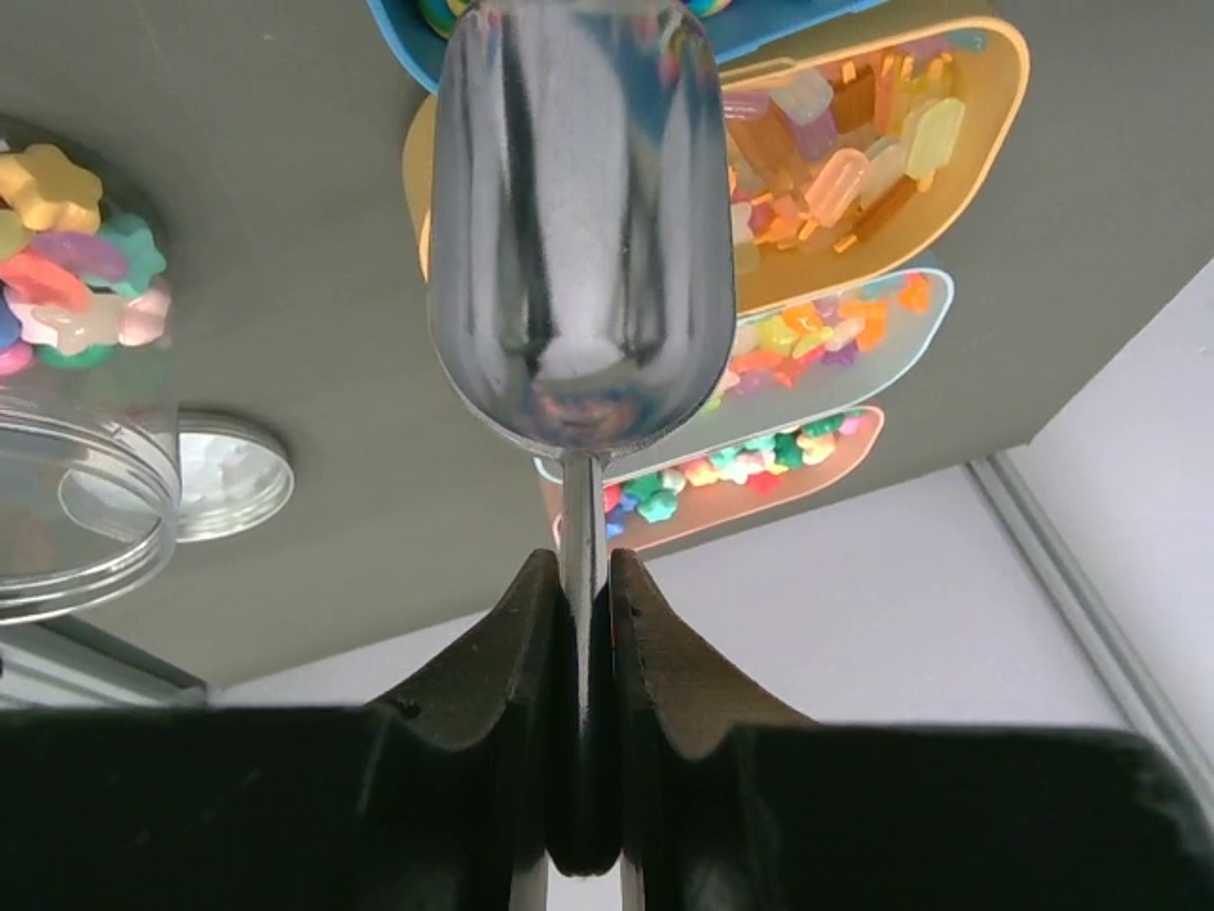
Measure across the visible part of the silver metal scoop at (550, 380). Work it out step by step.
Physical span ≈ 4.4 cm
Endpoints: (450, 380), (716, 380)
Span in the image = 716 - 450 = 266 px
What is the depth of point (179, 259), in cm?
23.2
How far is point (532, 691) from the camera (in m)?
0.081
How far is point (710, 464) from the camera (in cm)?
44.6
